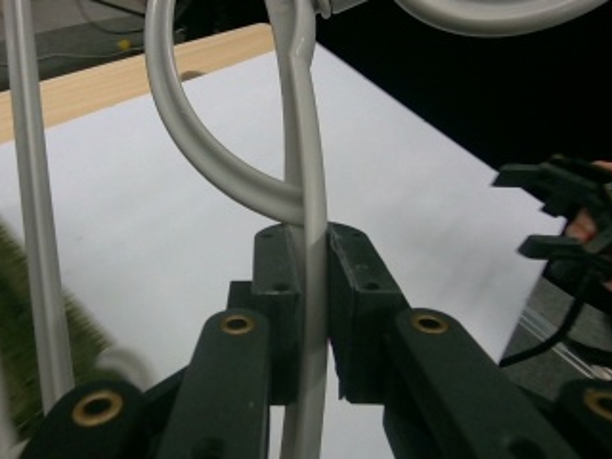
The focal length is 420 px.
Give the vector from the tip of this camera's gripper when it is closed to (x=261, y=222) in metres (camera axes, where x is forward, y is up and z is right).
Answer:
(0.329, 0.015, -0.049)

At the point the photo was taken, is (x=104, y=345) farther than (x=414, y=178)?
No

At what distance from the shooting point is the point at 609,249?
0.359 m

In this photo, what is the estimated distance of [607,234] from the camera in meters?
0.361

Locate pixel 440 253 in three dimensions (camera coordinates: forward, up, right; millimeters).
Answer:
(511, -29, 160)

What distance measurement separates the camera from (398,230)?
51.0 cm

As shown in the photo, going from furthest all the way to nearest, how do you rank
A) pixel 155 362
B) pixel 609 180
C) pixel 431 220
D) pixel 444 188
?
1. pixel 444 188
2. pixel 431 220
3. pixel 609 180
4. pixel 155 362

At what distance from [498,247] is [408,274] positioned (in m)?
0.159

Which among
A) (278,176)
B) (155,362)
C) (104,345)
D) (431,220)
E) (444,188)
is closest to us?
(104,345)

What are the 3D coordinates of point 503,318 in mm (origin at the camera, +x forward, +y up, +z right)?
(482, -100, 221)

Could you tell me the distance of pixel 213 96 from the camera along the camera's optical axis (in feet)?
1.772

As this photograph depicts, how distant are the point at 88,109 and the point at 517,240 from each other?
571 millimetres

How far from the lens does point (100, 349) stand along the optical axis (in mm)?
205

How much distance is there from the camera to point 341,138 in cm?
58.1

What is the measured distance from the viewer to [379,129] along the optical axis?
2.059ft

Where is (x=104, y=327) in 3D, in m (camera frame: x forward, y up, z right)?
(0.321, -0.079, -0.162)

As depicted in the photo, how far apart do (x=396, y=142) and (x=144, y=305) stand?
0.431 m

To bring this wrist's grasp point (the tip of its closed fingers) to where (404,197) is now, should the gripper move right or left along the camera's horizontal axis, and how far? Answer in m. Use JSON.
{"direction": "right", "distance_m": 0.126}

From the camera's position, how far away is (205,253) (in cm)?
39.5

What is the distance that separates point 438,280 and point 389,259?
6.2 cm

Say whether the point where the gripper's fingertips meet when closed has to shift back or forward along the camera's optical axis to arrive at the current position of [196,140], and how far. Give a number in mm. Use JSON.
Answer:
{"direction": "back", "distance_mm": 18}

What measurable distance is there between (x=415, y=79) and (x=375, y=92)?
0.414 meters

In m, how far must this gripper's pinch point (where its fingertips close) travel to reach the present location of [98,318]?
0.276

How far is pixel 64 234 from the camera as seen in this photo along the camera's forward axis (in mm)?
353

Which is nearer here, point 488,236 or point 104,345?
point 104,345

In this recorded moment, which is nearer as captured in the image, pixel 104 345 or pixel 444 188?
pixel 104 345
